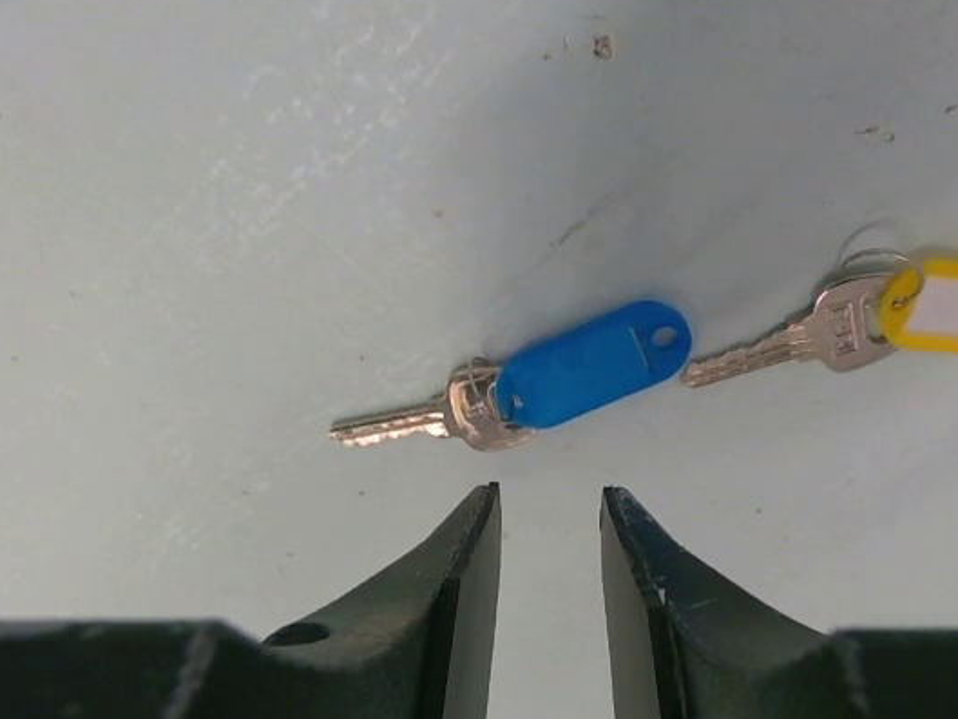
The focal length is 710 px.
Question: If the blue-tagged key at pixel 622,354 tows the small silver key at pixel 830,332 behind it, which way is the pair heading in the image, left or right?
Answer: left

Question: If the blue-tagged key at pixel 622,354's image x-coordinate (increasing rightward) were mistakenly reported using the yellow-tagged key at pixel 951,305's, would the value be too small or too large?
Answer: too large

